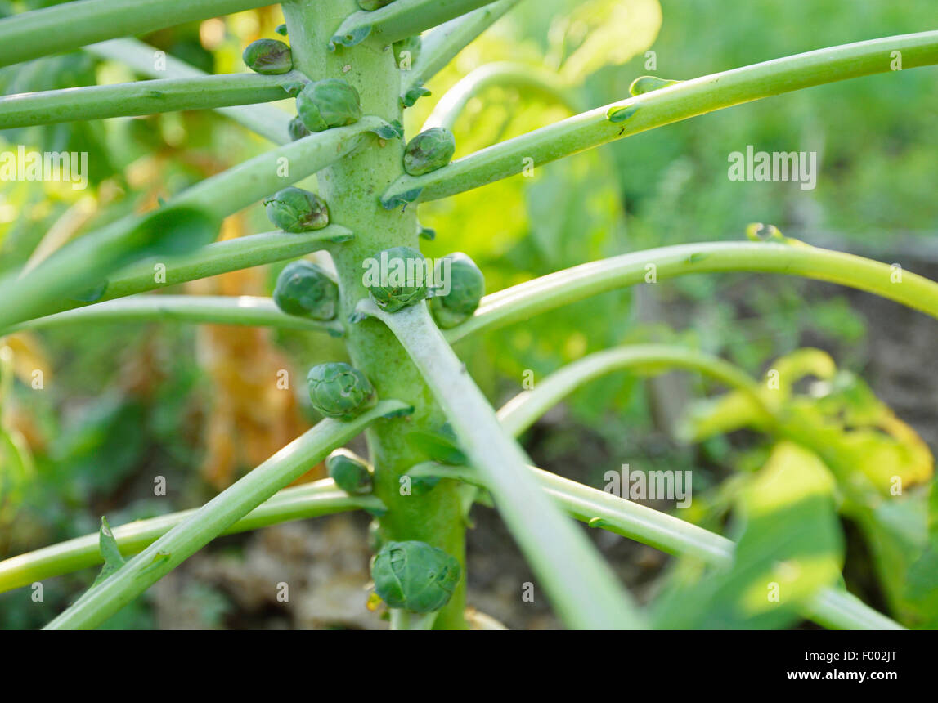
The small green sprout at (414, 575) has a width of 3 cm.
